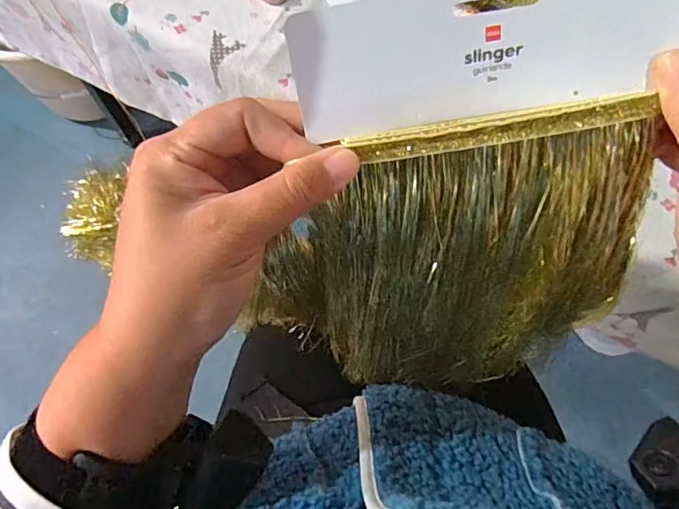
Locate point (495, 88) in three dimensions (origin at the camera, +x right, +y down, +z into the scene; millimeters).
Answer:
(66, -71, 215)

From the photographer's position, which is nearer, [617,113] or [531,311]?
[617,113]

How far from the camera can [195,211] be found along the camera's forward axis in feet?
0.66

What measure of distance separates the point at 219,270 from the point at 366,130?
85 mm

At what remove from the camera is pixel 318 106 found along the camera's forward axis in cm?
20.8

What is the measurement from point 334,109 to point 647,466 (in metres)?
0.20

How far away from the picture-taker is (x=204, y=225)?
0.20 meters

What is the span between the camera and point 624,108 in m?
0.21

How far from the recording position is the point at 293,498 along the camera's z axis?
0.26m

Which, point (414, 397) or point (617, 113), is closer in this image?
point (617, 113)

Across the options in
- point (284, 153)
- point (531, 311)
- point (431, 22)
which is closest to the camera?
point (431, 22)

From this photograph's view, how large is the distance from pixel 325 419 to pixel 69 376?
160 millimetres

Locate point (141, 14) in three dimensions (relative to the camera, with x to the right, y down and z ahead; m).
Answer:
(-0.151, -0.183, 0.374)

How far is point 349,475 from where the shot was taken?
27.9cm

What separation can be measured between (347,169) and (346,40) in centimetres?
5.1

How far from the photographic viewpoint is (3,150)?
1130 mm

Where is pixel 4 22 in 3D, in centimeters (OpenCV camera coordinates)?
(-33.8, -23.4, 49.1)

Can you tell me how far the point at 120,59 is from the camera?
44.4cm

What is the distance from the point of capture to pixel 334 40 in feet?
0.64

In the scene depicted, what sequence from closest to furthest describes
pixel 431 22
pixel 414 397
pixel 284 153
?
pixel 431 22 < pixel 284 153 < pixel 414 397

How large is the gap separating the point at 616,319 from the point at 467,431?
192 mm

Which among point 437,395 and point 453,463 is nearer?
point 453,463

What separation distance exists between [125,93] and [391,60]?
393 millimetres
